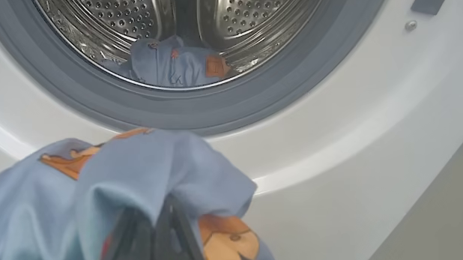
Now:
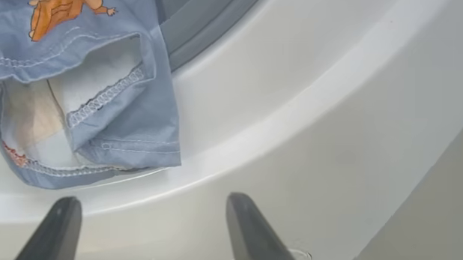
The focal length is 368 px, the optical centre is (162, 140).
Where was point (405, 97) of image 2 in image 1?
[376, 169]
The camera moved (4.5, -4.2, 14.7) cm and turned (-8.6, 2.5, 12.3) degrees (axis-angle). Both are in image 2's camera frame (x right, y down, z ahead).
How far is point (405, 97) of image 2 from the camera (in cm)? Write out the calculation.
Match in image 1: (376, 169)
Lens distortion: small
With the camera's turn undone = (376, 169) rotated by (8.6, -2.5, -12.3) degrees = (352, 70)
Disparity in x = 352 - 405 = -53 px
Pixels from centre = 352 - 162 = 190 px
Depth = (focal length × move right - pixels from centre × move ahead) / disparity = (368 × 4.5 - 190 × 14.7) / (-53) = (1656 - 2793) / (-53) = -1137 / (-53) = 21.5 cm
